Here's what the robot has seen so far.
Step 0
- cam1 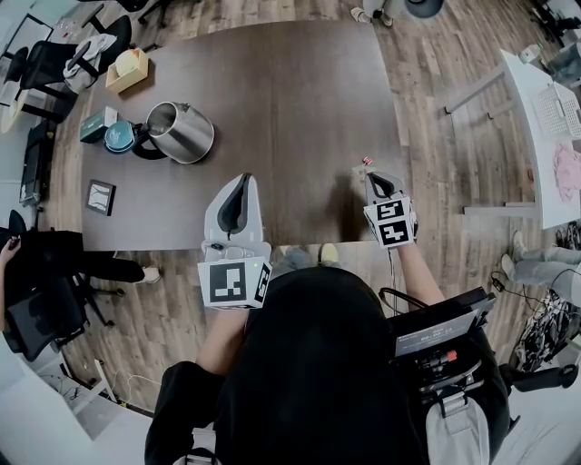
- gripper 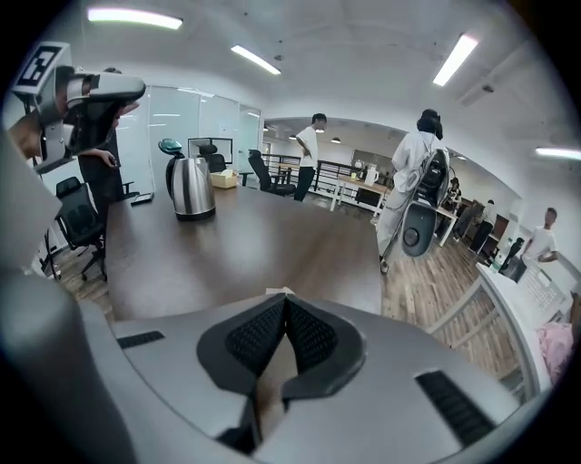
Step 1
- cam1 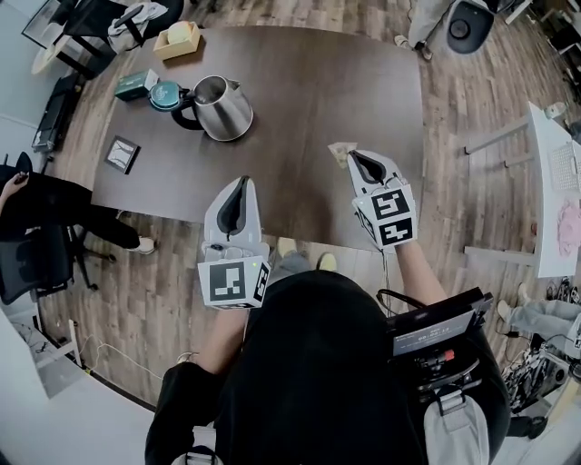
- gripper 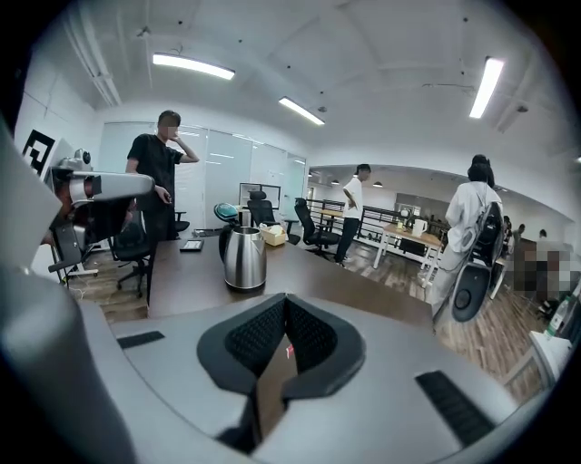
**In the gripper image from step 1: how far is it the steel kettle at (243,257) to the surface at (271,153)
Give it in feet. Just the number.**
12.3

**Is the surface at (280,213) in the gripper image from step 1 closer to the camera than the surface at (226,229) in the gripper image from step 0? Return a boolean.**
False

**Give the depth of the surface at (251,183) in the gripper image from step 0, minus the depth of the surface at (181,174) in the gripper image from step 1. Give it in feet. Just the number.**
6.4

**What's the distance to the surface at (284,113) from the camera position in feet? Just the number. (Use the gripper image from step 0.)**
11.1

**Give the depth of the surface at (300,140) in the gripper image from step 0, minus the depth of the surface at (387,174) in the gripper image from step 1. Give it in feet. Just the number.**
-8.3

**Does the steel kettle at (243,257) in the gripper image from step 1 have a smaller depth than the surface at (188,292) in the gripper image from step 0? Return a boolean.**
False

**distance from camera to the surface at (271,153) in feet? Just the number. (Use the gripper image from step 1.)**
11.3

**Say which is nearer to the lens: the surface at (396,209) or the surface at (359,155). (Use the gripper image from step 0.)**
surface at (396,209)

